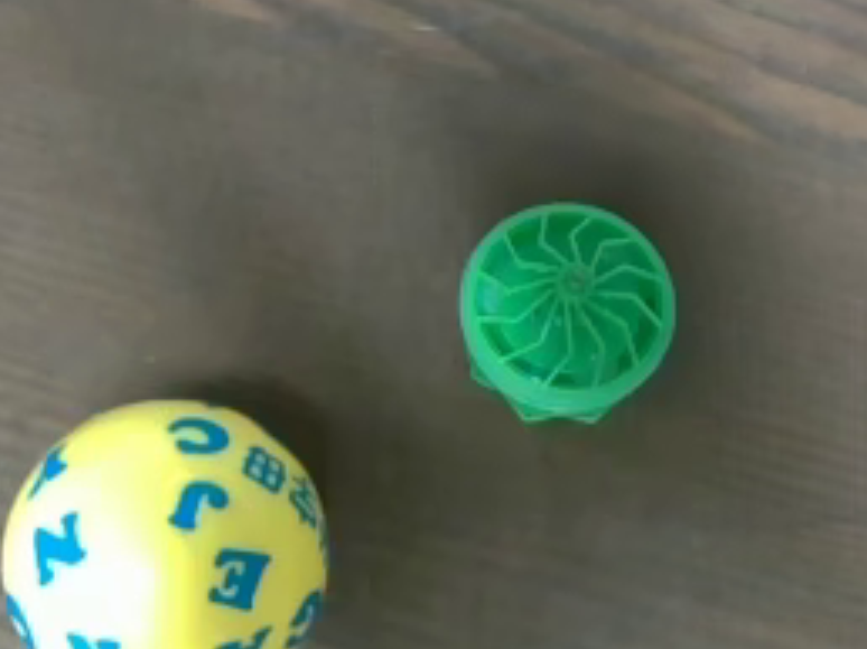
> in this photo, which way does the green toy have to slide to end up at the yellow ball: right or left?
left
> is the yellow ball down or up from the green toy in the photo? one word answer
down
> Is the green toy under 7 centimeters across? Answer yes or no.
yes
